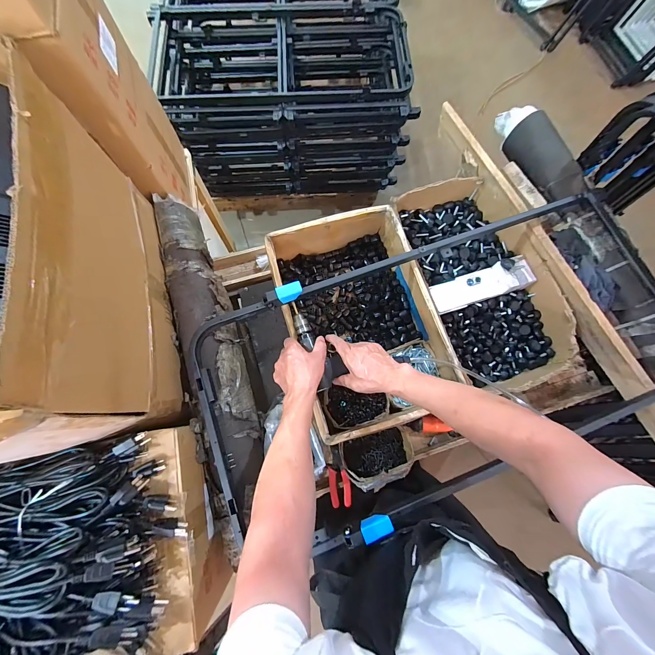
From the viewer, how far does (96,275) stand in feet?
1.46

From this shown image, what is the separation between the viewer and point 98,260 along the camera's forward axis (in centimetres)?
45.9

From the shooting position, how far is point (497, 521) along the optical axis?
0.76 meters

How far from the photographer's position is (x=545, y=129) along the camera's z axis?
2.767 feet

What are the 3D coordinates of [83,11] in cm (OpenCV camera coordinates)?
(-43.6, -56.5, 52.4)

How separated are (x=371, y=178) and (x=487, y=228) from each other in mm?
966

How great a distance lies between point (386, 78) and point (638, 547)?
1803 millimetres

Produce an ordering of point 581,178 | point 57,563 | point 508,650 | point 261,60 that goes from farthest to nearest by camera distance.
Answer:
1. point 261,60
2. point 581,178
3. point 57,563
4. point 508,650

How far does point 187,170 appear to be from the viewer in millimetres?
984

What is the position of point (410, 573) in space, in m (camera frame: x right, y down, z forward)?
(0.088, 0.264, 0.313)

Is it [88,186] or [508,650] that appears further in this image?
[88,186]

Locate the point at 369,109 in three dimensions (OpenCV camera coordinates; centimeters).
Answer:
(17.3, -89.5, 120.1)

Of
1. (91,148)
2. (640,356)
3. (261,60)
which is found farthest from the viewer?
(261,60)

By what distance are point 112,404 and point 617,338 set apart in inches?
40.42

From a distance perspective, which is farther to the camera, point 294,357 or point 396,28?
point 396,28

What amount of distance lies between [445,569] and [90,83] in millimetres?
911

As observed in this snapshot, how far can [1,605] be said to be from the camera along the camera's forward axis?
1.303ft

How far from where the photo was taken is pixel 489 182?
83.9 cm

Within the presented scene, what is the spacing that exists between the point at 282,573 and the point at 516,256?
2.884 ft

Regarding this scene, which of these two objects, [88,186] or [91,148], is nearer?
[88,186]

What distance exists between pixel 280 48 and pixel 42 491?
164.3 cm

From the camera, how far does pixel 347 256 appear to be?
2.848 feet

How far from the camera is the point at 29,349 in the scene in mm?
315
